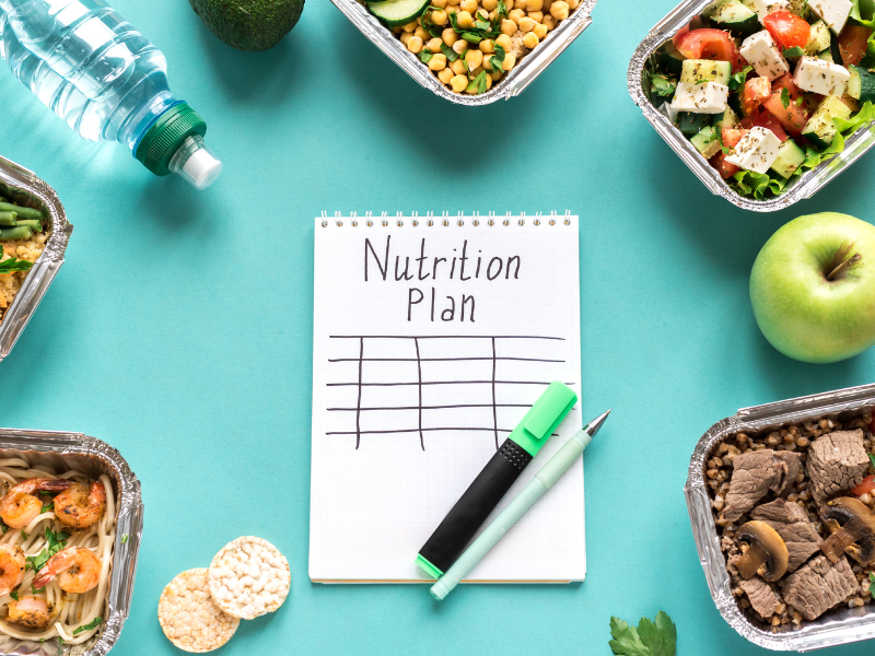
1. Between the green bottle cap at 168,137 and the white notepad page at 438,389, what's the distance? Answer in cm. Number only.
20.4
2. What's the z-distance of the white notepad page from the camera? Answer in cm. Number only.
52.8
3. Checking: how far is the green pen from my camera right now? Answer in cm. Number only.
51.3
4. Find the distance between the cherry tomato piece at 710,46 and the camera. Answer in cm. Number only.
50.6
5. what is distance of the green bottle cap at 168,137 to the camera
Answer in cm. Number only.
50.9
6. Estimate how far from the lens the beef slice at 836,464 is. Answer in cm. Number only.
48.2
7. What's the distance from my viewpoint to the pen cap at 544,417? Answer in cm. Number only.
51.5
